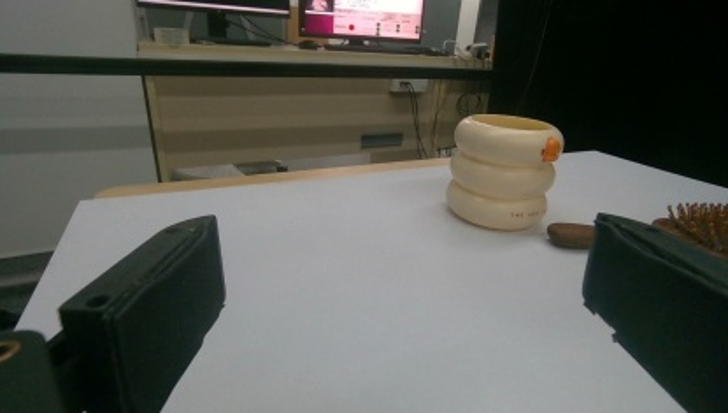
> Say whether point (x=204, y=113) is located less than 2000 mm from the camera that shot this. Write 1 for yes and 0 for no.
1
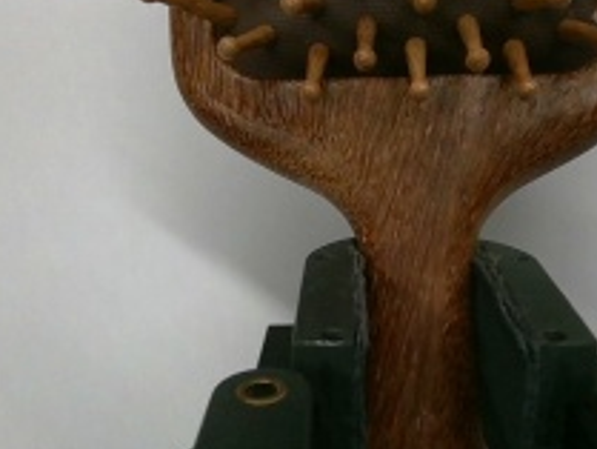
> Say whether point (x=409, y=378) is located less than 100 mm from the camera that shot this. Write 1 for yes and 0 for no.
1
